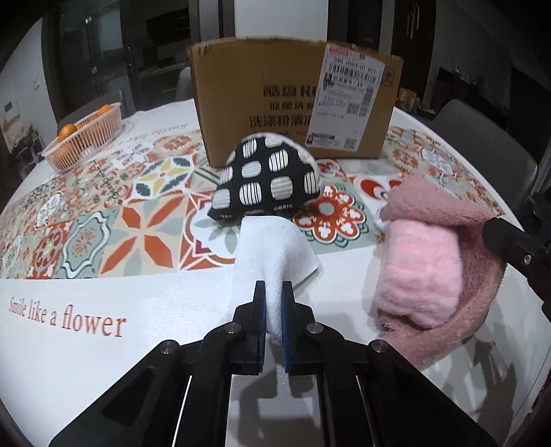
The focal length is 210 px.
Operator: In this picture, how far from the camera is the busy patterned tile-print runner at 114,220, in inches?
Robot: 7.4 in.
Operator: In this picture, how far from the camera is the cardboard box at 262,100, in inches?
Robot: 7.1 in.
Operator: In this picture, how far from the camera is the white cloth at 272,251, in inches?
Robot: 5.1 in.
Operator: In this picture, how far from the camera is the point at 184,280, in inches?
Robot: 5.8 in.
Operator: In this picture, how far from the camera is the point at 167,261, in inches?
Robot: 6.2 in.
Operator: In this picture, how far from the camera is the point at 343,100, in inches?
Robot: 7.4 in.
